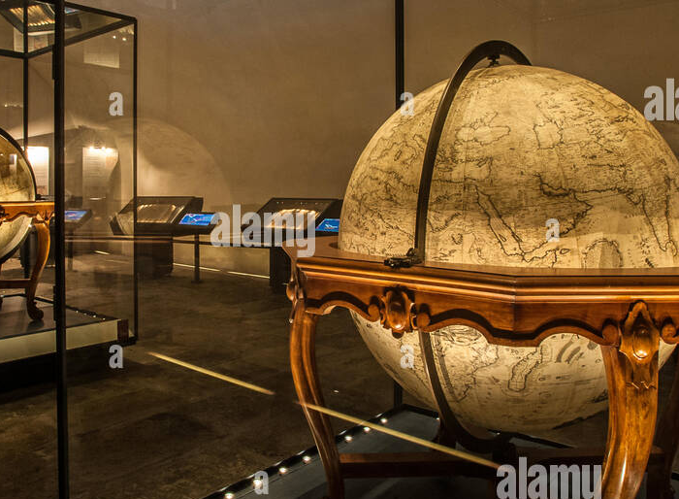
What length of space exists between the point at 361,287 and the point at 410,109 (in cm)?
58

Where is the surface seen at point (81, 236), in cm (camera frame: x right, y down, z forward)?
(-178, -9, 413)

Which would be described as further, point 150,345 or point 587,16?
point 150,345

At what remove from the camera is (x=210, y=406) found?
4080mm

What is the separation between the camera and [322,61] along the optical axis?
3882 millimetres

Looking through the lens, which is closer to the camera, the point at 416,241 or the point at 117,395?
the point at 416,241

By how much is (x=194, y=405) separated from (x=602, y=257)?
3151 mm

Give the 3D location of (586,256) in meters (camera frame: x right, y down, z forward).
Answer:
(0.57, 0.02, 1.57)

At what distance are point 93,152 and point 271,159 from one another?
4.51ft

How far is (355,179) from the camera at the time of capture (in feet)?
6.27

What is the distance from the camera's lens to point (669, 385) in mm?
4596

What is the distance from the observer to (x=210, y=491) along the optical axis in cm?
295

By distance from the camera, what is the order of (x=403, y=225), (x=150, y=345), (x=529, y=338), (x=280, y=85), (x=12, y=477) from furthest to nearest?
1. (x=150, y=345)
2. (x=280, y=85)
3. (x=12, y=477)
4. (x=403, y=225)
5. (x=529, y=338)

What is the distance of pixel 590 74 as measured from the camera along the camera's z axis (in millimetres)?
4400

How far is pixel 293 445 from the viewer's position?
3528mm

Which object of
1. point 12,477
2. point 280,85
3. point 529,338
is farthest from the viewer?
point 280,85

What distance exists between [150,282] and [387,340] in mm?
3484

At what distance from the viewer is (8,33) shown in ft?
18.9

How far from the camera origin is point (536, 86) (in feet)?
5.70

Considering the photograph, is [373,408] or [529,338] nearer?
[529,338]

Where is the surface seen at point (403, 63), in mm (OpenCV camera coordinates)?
(294, -906, 3185)

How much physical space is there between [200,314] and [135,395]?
73cm

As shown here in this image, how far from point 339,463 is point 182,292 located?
2.95 m
